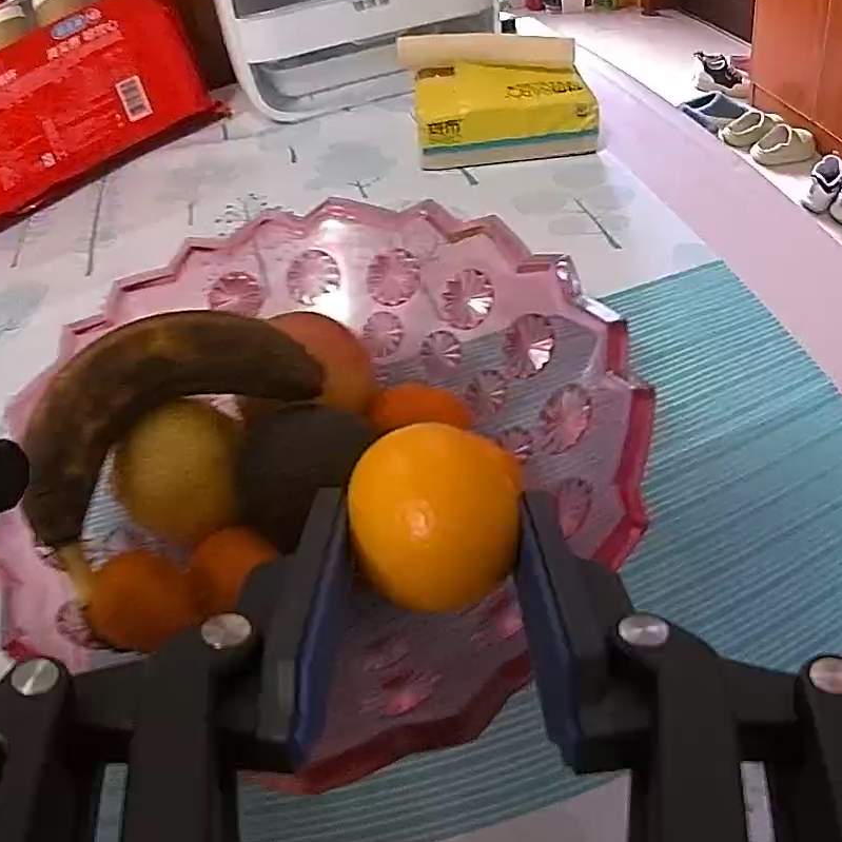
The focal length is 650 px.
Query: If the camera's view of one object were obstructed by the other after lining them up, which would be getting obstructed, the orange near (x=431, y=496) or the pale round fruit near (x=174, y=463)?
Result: The pale round fruit.
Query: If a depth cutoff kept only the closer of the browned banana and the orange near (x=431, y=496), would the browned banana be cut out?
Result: Yes.
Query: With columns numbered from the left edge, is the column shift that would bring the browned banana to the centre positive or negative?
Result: Positive.
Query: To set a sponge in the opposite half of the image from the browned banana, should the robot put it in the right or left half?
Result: Right.
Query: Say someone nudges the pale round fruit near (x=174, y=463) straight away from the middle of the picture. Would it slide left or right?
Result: Left.
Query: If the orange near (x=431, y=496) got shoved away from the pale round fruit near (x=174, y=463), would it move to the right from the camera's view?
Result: Yes.
